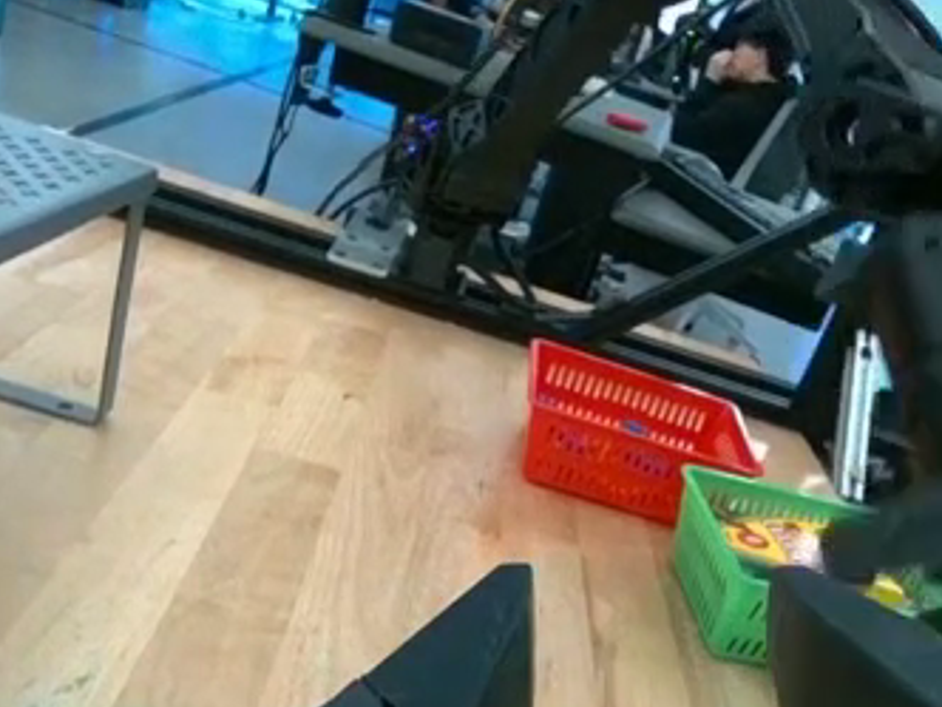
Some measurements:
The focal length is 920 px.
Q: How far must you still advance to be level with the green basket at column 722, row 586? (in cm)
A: 32.1 cm.
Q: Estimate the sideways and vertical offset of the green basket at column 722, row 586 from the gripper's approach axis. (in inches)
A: Go 2.6 in to the right and 7.0 in down.
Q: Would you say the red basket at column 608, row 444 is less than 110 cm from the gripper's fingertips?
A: yes
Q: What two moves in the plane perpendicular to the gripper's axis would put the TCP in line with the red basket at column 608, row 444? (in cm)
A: To center the red basket at column 608, row 444 on the tool axis, the gripper moves 1.2 cm to the right and 14.0 cm down.
